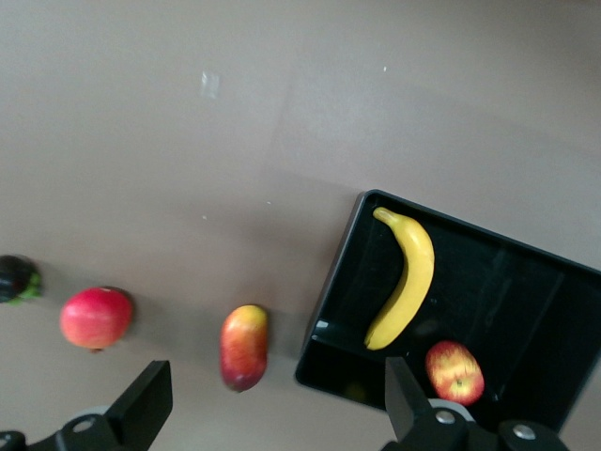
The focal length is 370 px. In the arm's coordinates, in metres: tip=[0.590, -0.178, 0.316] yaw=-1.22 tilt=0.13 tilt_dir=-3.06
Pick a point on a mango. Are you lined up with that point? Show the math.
Mango: pixel (244, 346)
Spot straight below the gripper: (303, 225)
Error right in the picture ≈ -0.078 m
Error up in the picture ≈ -0.148 m
Picture right, in the arm's axes = (cos(yaw), sin(yaw)) = (cos(-1.22), sin(-1.22)) = (0.344, -0.939)
Picture up, in the arm's axes = (-sin(yaw), cos(yaw)) = (0.939, 0.344)
Move = error right * picture right + error up * picture up = -0.078 * (0.344, -0.939) + (-0.148) * (0.939, 0.344) = (-0.166, 0.022) m
New position = tip + move = (0.590, -0.178) + (-0.166, 0.022) = (0.424, -0.156) m
Distance to move = sqrt((-0.166)^2 + 0.022^2) = 0.167 m
Lined up (within 0.02 m)? 0.167 >= 0.02, so no
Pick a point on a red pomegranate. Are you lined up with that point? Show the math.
Red pomegranate: pixel (95, 318)
Spot straight below the gripper: (303, 225)
Error right in the picture ≈ -0.261 m
Error up in the picture ≈ -0.103 m
Picture right, in the arm's axes = (cos(yaw), sin(yaw)) = (cos(-1.22), sin(-1.22)) = (0.344, -0.939)
Picture up, in the arm's axes = (-sin(yaw), cos(yaw)) = (0.939, 0.344)
Move = error right * picture right + error up * picture up = -0.261 * (0.344, -0.939) + (-0.103) * (0.939, 0.344) = (-0.187, 0.210) m
New position = tip + move = (0.590, -0.178) + (-0.187, 0.210) = (0.403, 0.032) m
Distance to move = sqrt((-0.187)^2 + 0.210^2) = 0.281 m
Lined up (within 0.02 m)? 0.281 >= 0.02, so no
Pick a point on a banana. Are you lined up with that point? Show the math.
Banana: pixel (406, 277)
Spot straight below the gripper: (303, 225)
Error right in the picture ≈ 0.129 m
Error up in the picture ≈ -0.062 m
Picture right, in the arm's axes = (cos(yaw), sin(yaw)) = (cos(-1.22), sin(-1.22)) = (0.344, -0.939)
Picture up, in the arm's axes = (-sin(yaw), cos(yaw)) = (0.939, 0.344)
Move = error right * picture right + error up * picture up = 0.129 * (0.344, -0.939) + (-0.062) * (0.939, 0.344) = (-0.014, -0.142) m
New position = tip + move = (0.590, -0.178) + (-0.014, -0.142) = (0.576, -0.320) m
Distance to move = sqrt((-0.014)^2 + (-0.142)^2) = 0.143 m
Lined up (within 0.02 m)? 0.143 >= 0.02, so no
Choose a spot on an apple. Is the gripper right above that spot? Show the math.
Apple: pixel (455, 373)
Spot straight below the gripper: (303, 225)
Error right in the picture ≈ 0.189 m
Error up in the picture ≈ -0.179 m
Picture right, in the arm's axes = (cos(yaw), sin(yaw)) = (cos(-1.22), sin(-1.22)) = (0.344, -0.939)
Picture up, in the arm's axes = (-sin(yaw), cos(yaw)) = (0.939, 0.344)
Move = error right * picture right + error up * picture up = 0.189 * (0.344, -0.939) + (-0.179) * (0.939, 0.344) = (-0.103, -0.239) m
New position = tip + move = (0.590, -0.178) + (-0.103, -0.239) = (0.487, -0.417) m
Distance to move = sqrt((-0.103)^2 + (-0.239)^2) = 0.260 m
Lined up (within 0.02 m)? 0.260 >= 0.02, so no
